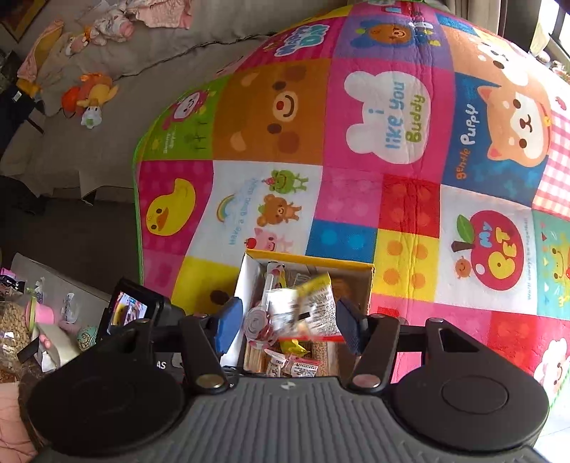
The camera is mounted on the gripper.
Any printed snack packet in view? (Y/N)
Y

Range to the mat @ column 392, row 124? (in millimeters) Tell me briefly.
Around 351mm.

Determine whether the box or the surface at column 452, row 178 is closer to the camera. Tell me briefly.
the box

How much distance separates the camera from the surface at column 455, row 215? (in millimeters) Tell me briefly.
Roughly 359mm.

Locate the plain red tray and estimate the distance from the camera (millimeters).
I can't spot any plain red tray.

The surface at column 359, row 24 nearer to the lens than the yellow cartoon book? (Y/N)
I don't see the yellow cartoon book anywhere in the frame.

